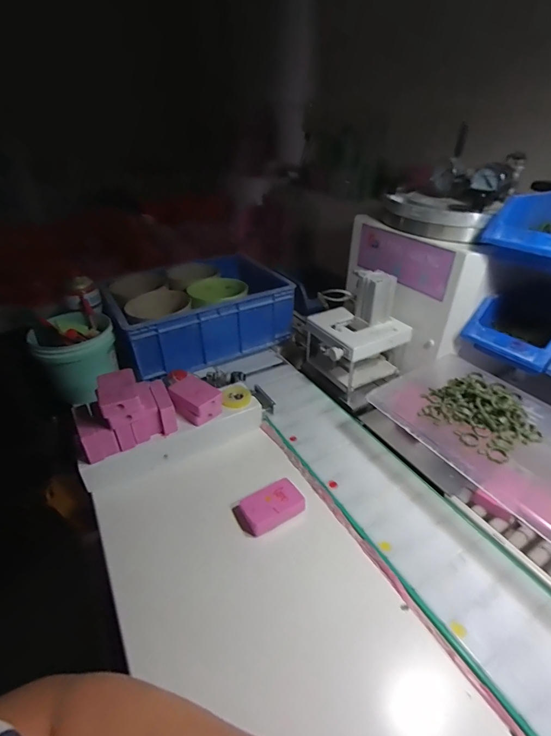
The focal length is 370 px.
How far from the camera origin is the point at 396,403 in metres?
0.49

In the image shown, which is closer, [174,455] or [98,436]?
[98,436]

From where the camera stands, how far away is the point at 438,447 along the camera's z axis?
0.42 metres

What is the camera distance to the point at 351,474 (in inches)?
19.52

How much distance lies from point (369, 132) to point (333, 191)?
16.9cm

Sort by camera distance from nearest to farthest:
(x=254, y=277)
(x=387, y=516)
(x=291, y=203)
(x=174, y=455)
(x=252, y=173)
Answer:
(x=387, y=516) → (x=174, y=455) → (x=254, y=277) → (x=291, y=203) → (x=252, y=173)

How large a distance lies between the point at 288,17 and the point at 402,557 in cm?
157.9

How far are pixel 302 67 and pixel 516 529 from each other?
153.9 cm

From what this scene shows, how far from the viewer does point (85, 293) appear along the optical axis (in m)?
0.64

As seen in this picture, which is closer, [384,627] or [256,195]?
[384,627]

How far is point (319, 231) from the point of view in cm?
114.8

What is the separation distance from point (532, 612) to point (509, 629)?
0.104ft

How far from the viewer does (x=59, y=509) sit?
1.741ft

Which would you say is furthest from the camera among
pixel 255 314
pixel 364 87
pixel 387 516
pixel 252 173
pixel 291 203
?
pixel 252 173

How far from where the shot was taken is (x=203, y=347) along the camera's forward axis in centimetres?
70.1

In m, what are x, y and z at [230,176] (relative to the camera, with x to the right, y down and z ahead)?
(-0.180, -0.764, 1.494)

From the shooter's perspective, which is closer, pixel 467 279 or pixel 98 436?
pixel 98 436

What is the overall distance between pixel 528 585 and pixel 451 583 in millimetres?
76

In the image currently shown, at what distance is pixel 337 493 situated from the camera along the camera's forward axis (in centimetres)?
47.2

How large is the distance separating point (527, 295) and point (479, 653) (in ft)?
1.59

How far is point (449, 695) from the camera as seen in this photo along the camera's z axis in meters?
0.66

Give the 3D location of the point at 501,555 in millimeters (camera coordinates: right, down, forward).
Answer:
(244, 203, 404)

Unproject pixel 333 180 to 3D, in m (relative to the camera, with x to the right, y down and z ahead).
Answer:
(0.165, -0.532, 1.059)
